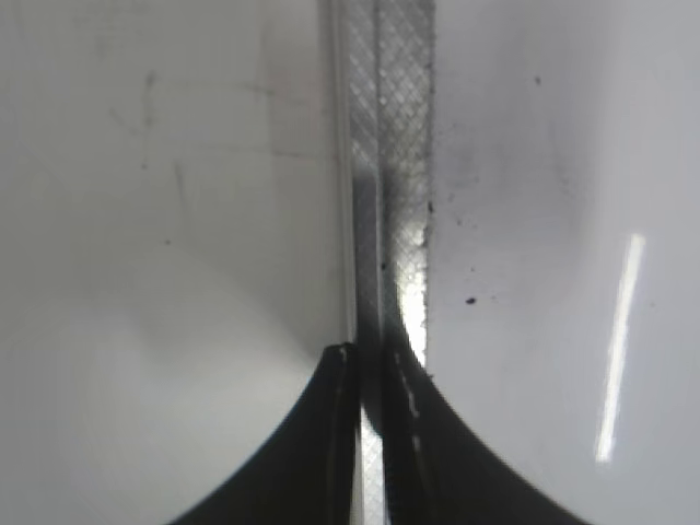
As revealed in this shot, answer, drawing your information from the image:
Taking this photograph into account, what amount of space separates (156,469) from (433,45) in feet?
0.376

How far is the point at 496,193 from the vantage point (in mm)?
111

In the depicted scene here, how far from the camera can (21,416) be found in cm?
12.1

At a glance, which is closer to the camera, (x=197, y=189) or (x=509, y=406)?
(x=197, y=189)

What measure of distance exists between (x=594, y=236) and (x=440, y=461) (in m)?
0.068

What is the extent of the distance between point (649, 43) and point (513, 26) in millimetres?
28

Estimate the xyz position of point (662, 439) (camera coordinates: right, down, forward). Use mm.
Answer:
(86, 54, 150)

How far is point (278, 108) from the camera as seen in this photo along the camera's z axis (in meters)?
0.101

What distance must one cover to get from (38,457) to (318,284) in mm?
77

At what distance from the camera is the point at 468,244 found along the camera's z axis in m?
0.114

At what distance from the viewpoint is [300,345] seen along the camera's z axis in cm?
12.5

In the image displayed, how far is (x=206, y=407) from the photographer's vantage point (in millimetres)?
127

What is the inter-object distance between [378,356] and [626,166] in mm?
67

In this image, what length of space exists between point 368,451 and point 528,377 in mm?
48

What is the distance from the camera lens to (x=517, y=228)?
0.379ft

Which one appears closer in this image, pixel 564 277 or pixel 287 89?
pixel 287 89

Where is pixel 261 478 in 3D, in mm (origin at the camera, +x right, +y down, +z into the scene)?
(-12, 31, 71)

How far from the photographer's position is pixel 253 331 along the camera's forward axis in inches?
4.80

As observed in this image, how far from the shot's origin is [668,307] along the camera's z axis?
0.429 ft

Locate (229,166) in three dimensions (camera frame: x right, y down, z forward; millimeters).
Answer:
(-24, -16, 108)
